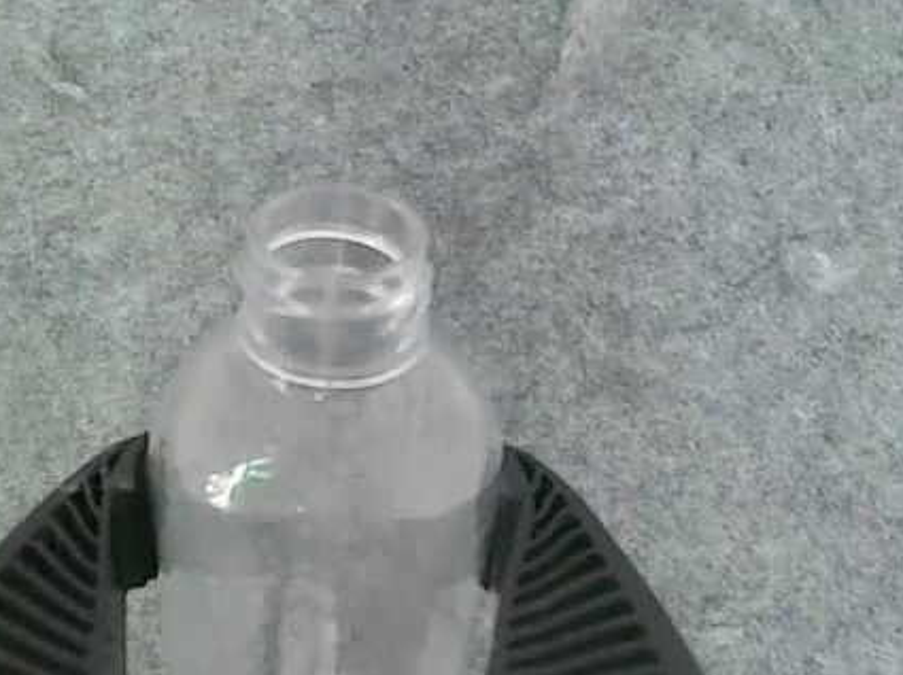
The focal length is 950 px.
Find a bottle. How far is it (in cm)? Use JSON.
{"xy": [326, 446], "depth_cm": 11.6}
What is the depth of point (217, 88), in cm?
29.7
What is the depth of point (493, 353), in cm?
27.9
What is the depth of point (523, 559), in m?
0.110
